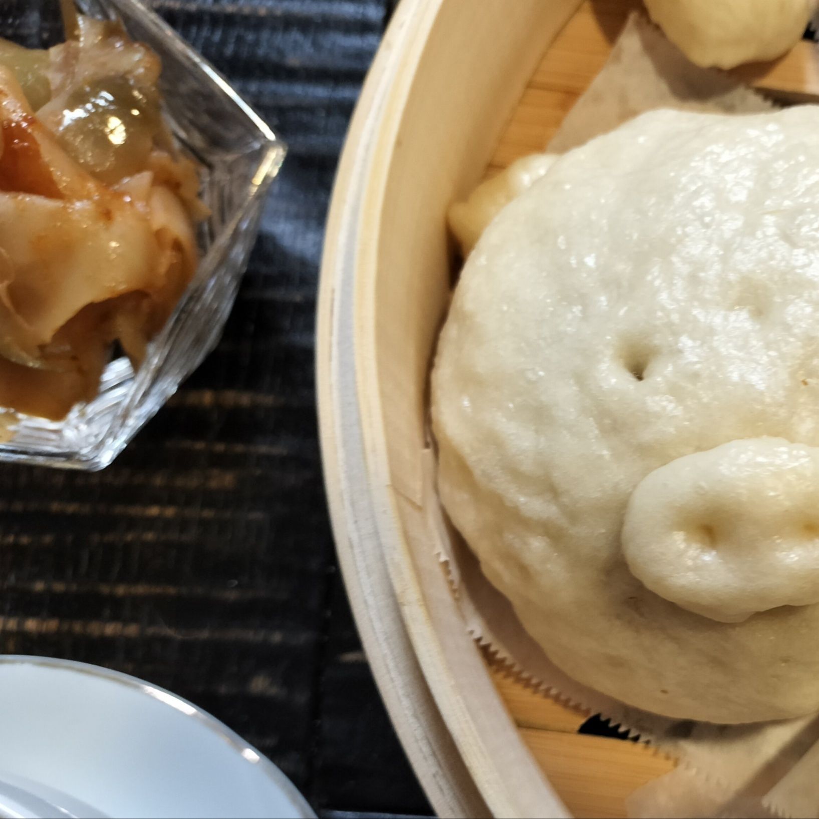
From the camera's viewpoint, the closer of the small dough ball at 495,198 and the point at 806,495 is the point at 806,495.
From the camera's viewpoint, the closer of the point at 255,621 and the point at 524,407 is the point at 524,407.
The depth at the pickled vegetable at 109,127 is 244 mm.
The pickled vegetable at 109,127 and the small dough ball at 495,198 sit about 84 mm from each other.
The 3D distance between the point at 524,407 and the point at 806,495 comes to 54 mm.
From where the picture was taken, the point at 606,170 is about 230 mm away.
The direct distance between the point at 255,621 and the point at 606,170 works out to 126 mm.
